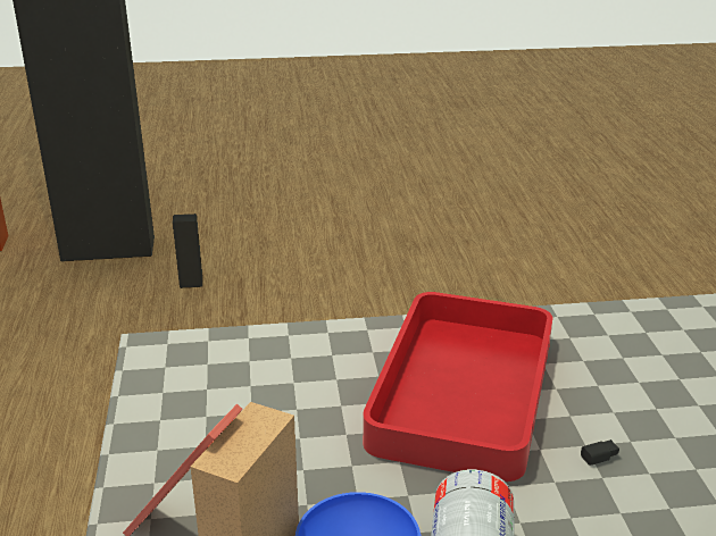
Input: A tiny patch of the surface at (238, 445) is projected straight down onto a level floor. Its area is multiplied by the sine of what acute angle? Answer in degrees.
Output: 90
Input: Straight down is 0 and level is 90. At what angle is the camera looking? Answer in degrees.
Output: 61
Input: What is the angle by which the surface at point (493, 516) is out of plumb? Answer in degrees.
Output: 63
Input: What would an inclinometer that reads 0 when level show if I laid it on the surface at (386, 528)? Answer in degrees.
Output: 38
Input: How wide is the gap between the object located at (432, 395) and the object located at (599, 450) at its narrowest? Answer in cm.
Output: 5.3
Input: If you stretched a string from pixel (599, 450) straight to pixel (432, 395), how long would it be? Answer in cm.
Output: 20.0
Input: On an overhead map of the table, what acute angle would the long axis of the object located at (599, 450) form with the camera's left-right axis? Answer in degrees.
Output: 21
